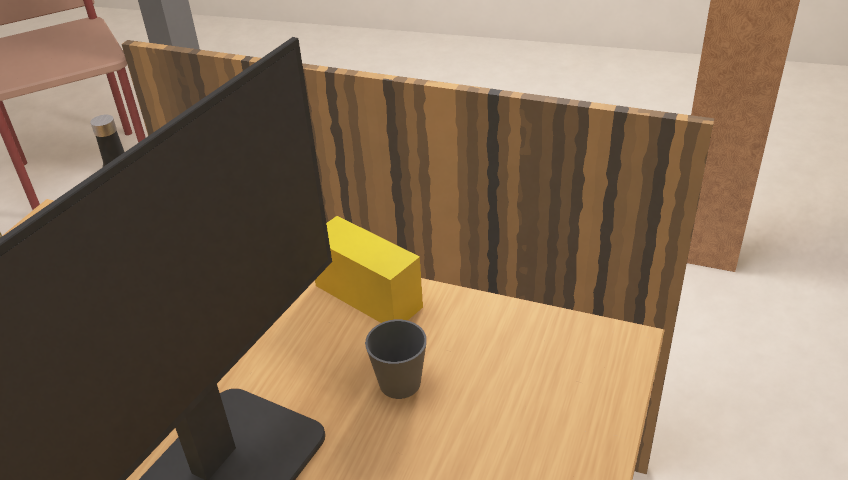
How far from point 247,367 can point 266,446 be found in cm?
15.4

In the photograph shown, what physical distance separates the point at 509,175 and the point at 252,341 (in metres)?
0.66

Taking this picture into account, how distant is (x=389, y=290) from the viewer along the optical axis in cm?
116.8

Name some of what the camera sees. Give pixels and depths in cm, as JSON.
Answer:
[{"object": "cup", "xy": [397, 348], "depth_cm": 113.7}]

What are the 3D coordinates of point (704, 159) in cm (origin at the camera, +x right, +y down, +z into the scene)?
(45.2, -13.0, 135.2)

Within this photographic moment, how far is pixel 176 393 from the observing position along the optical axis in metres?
0.90

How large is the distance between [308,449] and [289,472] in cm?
3.9

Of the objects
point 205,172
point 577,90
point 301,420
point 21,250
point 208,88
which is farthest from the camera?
point 577,90

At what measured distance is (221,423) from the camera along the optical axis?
1.01 m

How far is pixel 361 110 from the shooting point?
154.0cm

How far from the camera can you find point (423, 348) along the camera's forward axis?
1.07 m

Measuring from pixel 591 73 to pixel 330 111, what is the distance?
2.02 metres

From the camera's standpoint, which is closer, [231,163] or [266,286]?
[231,163]

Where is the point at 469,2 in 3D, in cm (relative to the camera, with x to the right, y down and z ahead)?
(19.5, -101.5, 358.6)

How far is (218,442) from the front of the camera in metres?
1.01

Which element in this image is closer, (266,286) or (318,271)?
(266,286)

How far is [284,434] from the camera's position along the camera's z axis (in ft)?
3.49

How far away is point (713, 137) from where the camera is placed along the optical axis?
7.060ft
